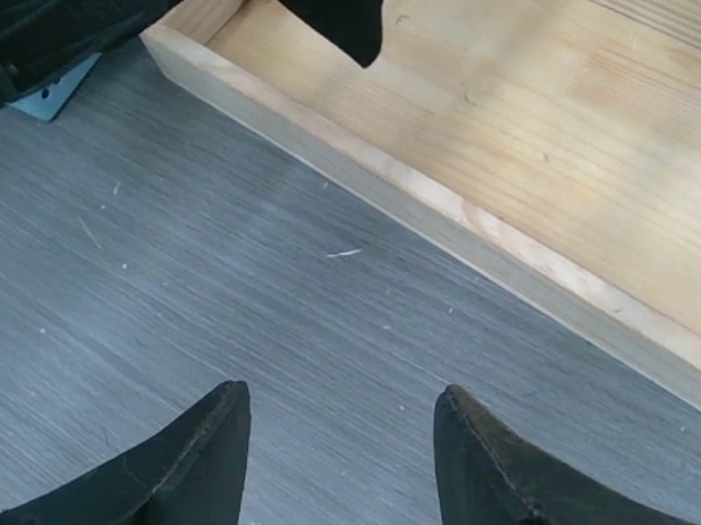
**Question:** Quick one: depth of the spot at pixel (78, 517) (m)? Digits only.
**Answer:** 0.07

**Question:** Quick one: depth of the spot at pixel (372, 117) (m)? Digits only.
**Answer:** 0.51

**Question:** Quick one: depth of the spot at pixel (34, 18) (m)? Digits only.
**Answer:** 0.26

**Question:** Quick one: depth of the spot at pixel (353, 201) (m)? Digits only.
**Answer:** 0.48

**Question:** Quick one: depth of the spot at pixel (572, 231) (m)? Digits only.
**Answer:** 0.45

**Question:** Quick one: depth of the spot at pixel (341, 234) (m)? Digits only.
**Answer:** 0.48

